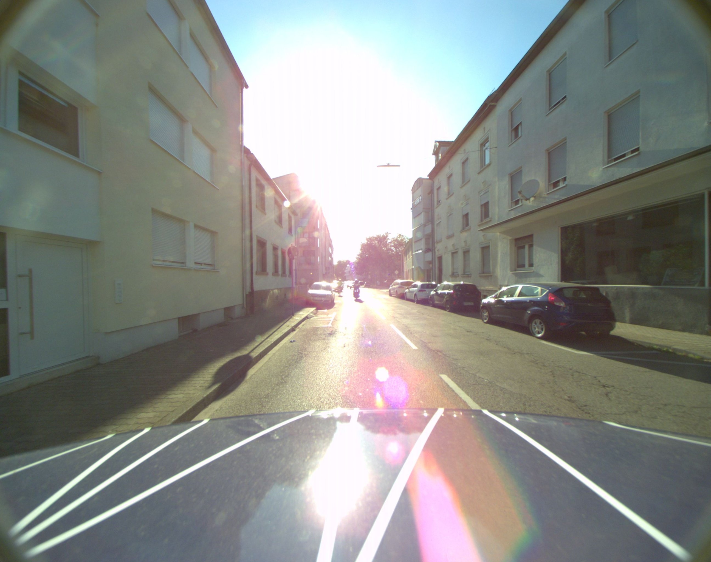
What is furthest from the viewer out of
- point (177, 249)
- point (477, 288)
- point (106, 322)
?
point (477, 288)

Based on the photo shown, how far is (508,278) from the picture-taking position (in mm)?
12853

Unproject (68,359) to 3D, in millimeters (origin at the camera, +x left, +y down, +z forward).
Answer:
(4751, 1251, 4114)

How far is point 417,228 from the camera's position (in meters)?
27.8

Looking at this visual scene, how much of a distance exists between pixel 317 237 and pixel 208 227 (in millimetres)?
29715

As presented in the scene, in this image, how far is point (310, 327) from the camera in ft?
30.2

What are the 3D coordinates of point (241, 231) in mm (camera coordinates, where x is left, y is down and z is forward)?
(4683, -2137, 10158)

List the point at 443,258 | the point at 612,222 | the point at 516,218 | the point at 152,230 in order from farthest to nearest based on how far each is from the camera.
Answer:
the point at 443,258, the point at 516,218, the point at 612,222, the point at 152,230

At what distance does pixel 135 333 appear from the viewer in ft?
16.8

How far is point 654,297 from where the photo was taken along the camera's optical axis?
6.94 meters

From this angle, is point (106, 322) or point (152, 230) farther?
point (152, 230)

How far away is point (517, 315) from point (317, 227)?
3292cm

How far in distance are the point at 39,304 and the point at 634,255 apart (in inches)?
721

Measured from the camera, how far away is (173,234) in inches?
254

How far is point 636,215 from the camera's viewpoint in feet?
23.7

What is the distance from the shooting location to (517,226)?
35.6 feet

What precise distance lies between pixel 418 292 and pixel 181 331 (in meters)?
13.5

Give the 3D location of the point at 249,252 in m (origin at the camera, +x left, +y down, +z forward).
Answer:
(4.61, -1.35, 10.73)

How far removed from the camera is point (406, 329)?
353 inches

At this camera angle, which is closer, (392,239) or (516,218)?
(516,218)

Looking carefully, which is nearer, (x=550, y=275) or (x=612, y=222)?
(x=612, y=222)

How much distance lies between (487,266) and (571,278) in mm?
5629

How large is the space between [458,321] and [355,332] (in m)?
5.17
